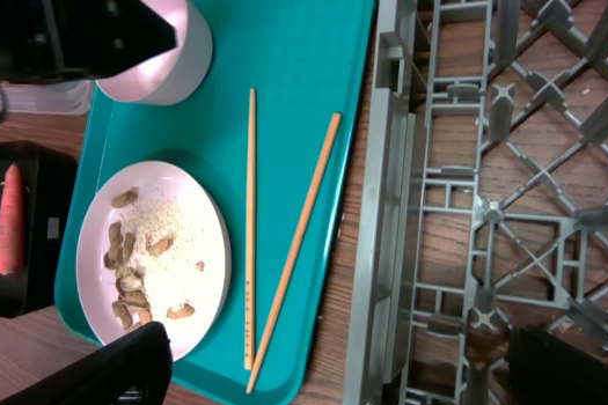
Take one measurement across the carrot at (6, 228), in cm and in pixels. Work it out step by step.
Actual span ≈ 12.4 cm
Endpoints: (6, 169), (6, 273)
Span in the image = 273 - 169 = 104 px
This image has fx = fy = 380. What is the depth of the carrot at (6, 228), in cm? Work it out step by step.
Distance from the camera = focal length × actual span / span in the image = 380 × 12.4 / 104 = 45.3 cm
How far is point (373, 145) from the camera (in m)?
0.186
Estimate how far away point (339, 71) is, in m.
0.306
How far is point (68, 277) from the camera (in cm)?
39.9
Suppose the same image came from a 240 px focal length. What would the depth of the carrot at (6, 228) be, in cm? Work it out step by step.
Distance from the camera = focal length × actual span / span in the image = 240 × 12.4 / 104 = 28.6 cm
